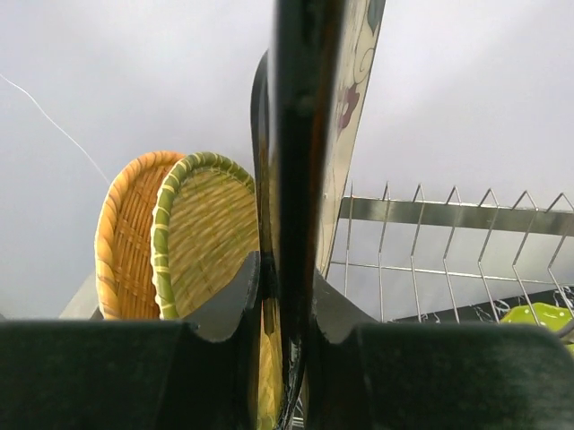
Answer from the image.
Please report the distance between the lens and the spot at <430, 160>. Measure in millimetres.
=> About 410 mm.
Which one's nearer, the spot at <527, 44> or the spot at <298, 300>?
=> The spot at <298, 300>.
I want to know how far the spot at <182, 21> is from the camera. Measure in millimetres.
=> About 277 mm.
Which is the closer of the two, the spot at <47, 261> or the spot at <179, 241>?
=> The spot at <179, 241>.
What's the 3D distance the spot at <298, 300> to the spot at <179, 241>? Measure in millimetres.
=> About 107 mm.
Work out how far the spot at <47, 261> is from the spot at <138, 52>. Measure in millimetres.
=> About 276 mm.
How far does the spot at <138, 52> lie from the point of view of this shot? Measure in millimetres.
=> About 285 mm.
How far off is the spot at <182, 21> from the spot at <430, 160>? Measure in millimetres.
=> About 298 mm.
